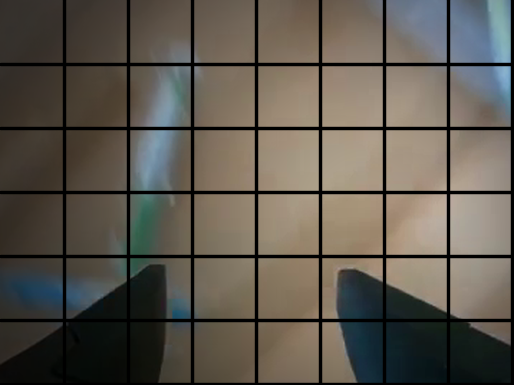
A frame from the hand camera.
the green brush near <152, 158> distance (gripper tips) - 16 centimeters
